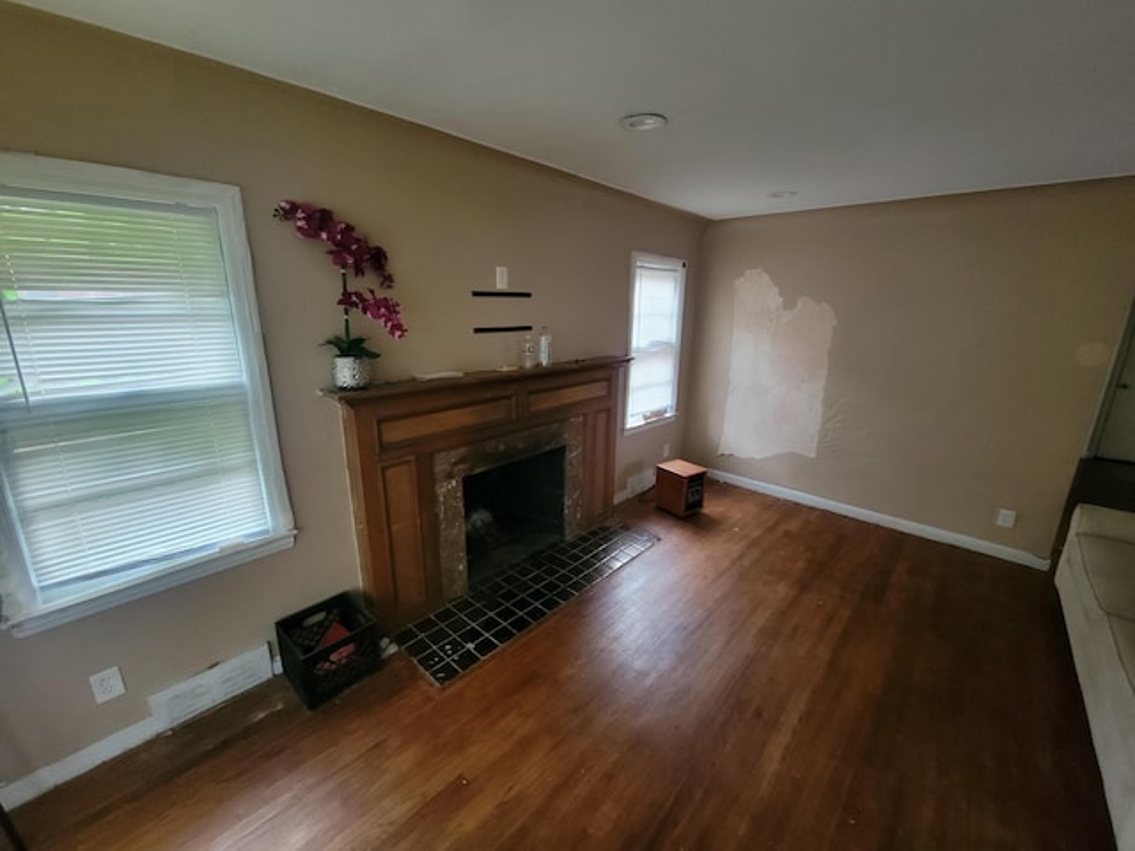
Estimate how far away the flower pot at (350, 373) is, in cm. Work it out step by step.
Endpoints: (332, 373), (372, 373)
Physical size: about 15.8 cm
Apparent size = 372 - 332 = 40 px
Focal length: about 460 px
Distance from the camera = focal length * physical size / apparent size = 460 * 15.8 / 40 = 181.7 cm
